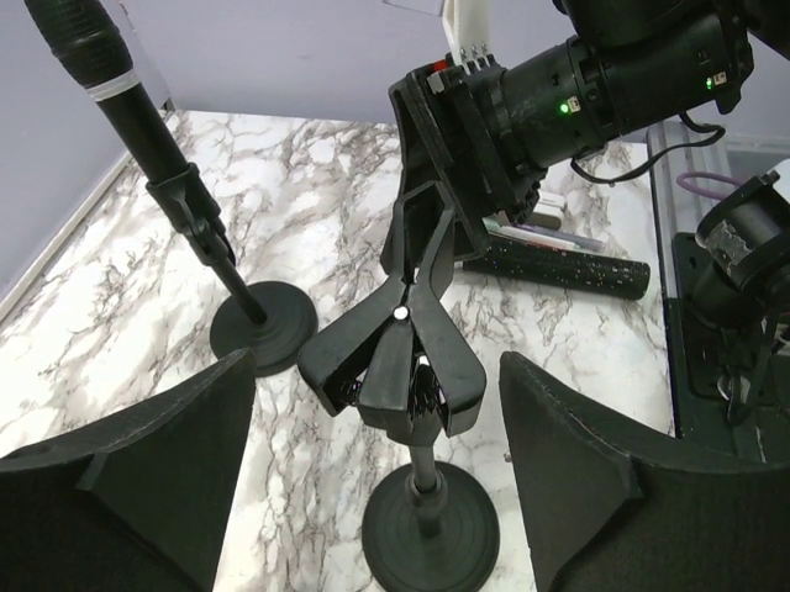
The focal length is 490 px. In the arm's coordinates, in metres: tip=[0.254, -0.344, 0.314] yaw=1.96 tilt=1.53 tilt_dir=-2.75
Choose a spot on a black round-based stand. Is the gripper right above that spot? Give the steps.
Black round-based stand: at (453, 560)
Where the gripper would land: (377, 363)
Offset right in the image ≈ 0.021 m
Offset up in the image ≈ -0.009 m
Image right, in the arm's axes = (cos(yaw), sin(yaw)) = (cos(1.96), sin(1.96)) = (-0.379, 0.925)
Image up, in the arm's axes = (-sin(yaw), cos(yaw)) = (-0.925, -0.379)
Move = offset right × image right + offset up × image up = 0.021 × (-0.379, 0.925) + (-0.009) × (-0.925, -0.379) = (0.000, 0.023) m
New position = tip + move = (0.254, -0.344) + (0.000, 0.023) = (0.254, -0.321) m
Length of the move = √(0.000² + 0.023²) = 0.023 m
Lined up (within 0.02 m)? 0.023 ≥ 0.02, so no
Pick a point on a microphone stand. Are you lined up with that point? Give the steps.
Microphone stand: at (267, 317)
Where the gripper would land: (377, 363)
Offset right in the image ≈ -0.153 m
Offset up in the image ≈ 0.216 m
Image right, in the arm's axes = (cos(yaw), sin(yaw)) = (cos(1.96), sin(1.96)) = (-0.379, 0.925)
Image up, in the arm's axes = (-sin(yaw), cos(yaw)) = (-0.925, -0.379)
Move = offset right × image right + offset up × image up = -0.153 × (-0.379, 0.925) + 0.216 × (-0.925, -0.379) = (-0.142, -0.223) m
New position = tip + move = (0.254, -0.344) + (-0.142, -0.223) = (0.112, -0.567) m
Length of the move = √((-0.142)² + (-0.223)²) = 0.264 m
Lined up (within 0.02 m)? 0.264 ≥ 0.02, so no
